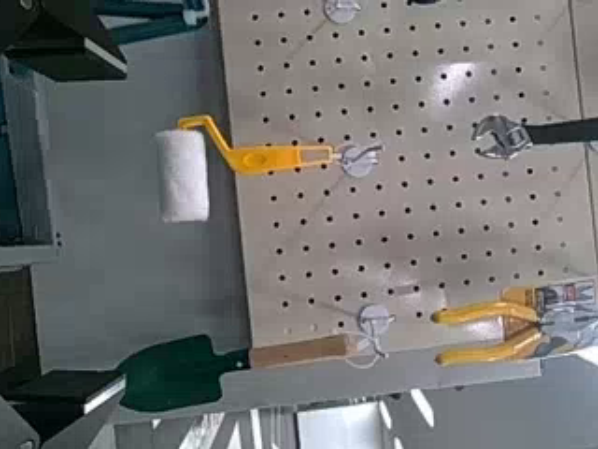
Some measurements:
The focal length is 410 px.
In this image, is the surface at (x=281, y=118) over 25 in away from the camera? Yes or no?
No.
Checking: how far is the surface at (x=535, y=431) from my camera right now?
46.6 in.
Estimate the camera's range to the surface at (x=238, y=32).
17.8 in.
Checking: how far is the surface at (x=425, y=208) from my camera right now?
17.4 in.
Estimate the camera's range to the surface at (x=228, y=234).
19.0 in.
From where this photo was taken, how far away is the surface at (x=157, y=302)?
19.1 in.
